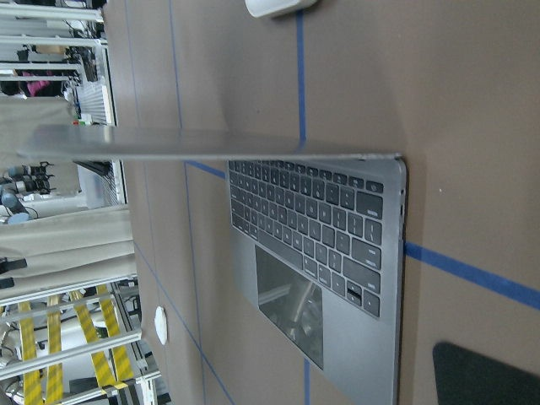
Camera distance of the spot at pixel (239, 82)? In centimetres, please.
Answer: 46.1
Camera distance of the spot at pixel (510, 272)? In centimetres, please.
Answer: 20.5
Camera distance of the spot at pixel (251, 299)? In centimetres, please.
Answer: 51.2
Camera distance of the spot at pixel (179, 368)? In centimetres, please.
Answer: 104.7
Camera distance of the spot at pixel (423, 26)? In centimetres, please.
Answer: 22.8
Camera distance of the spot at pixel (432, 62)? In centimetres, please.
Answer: 22.7
